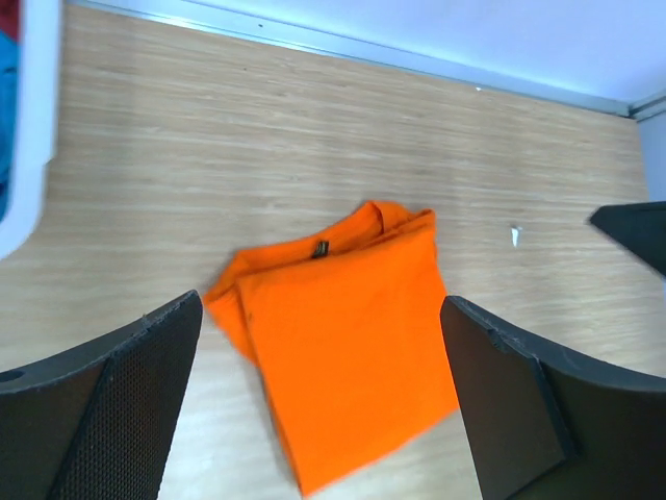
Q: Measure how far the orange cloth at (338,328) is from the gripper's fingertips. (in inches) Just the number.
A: 8.9
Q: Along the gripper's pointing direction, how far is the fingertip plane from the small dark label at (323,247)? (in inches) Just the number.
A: 6.6
